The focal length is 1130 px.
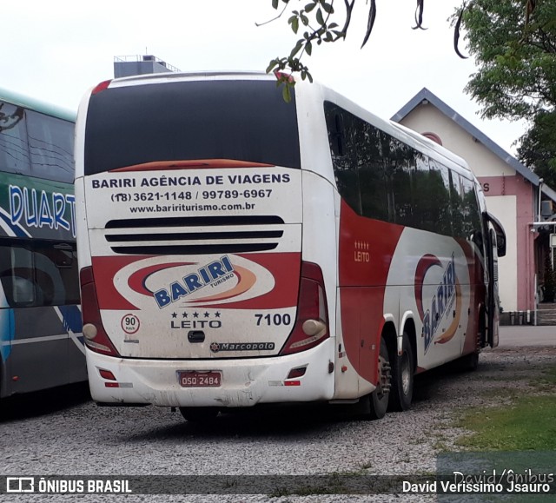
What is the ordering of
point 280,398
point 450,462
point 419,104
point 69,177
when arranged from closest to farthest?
point 450,462
point 280,398
point 69,177
point 419,104

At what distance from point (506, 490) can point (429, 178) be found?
8.23 m

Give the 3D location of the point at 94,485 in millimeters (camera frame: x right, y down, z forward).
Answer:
(-1370, 1742, 8430)

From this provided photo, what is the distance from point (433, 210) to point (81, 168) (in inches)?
229

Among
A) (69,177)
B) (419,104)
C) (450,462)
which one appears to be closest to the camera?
(450,462)

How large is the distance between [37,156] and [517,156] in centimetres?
4479

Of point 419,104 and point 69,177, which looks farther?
point 419,104

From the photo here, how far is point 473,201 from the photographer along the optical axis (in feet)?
61.2

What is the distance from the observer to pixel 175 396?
10.6m

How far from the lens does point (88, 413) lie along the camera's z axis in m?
14.1

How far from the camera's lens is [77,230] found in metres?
11.1

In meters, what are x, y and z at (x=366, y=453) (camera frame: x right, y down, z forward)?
(0.75, 1.73, 9.68)

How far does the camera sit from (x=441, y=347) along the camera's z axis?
15.8 m

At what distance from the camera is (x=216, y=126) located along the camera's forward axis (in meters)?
10.8

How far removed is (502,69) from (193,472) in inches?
868

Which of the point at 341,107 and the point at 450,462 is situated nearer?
the point at 450,462

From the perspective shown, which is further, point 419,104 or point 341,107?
point 419,104

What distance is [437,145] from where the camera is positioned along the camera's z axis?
16891 mm

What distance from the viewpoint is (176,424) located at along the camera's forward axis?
12.7 metres

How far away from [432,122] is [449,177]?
22199 millimetres

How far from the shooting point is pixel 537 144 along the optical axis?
158 ft

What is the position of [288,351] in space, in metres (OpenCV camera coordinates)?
(0.10, 0.93, 10.53)

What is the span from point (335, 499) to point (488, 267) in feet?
41.3
